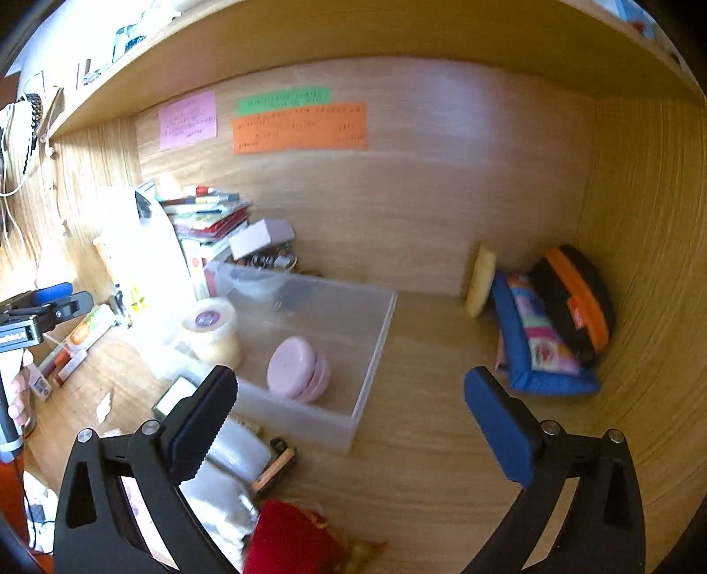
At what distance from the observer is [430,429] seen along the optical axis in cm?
22.7

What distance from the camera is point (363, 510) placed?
16.5 centimetres

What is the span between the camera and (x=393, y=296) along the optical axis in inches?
11.09

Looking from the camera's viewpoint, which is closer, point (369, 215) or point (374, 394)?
point (374, 394)

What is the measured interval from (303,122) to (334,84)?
6.9 cm

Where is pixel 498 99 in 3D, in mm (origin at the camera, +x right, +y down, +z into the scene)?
(183, -240, 236)

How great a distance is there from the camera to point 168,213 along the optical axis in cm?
34.2

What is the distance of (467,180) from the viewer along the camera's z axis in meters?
0.31

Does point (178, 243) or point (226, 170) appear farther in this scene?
point (226, 170)

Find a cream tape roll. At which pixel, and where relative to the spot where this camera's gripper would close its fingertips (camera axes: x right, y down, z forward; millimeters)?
[212, 329], offset (-139, 0, 117)

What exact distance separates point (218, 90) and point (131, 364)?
1.384ft

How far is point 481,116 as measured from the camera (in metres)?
0.26

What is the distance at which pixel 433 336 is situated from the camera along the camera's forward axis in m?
0.34

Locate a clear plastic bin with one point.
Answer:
(366, 389)

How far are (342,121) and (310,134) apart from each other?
1.88 inches

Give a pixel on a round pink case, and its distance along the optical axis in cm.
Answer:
(298, 368), 22.1 cm

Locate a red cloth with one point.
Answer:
(291, 538)

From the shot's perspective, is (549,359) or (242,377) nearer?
(549,359)

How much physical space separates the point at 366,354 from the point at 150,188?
49.7cm

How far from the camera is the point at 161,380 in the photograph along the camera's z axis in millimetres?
262

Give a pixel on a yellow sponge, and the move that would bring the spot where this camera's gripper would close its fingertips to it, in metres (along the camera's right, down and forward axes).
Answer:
(481, 282), offset (0.169, -0.050, 0.197)

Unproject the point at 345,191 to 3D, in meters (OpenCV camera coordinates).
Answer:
(-0.007, -0.141, 0.360)
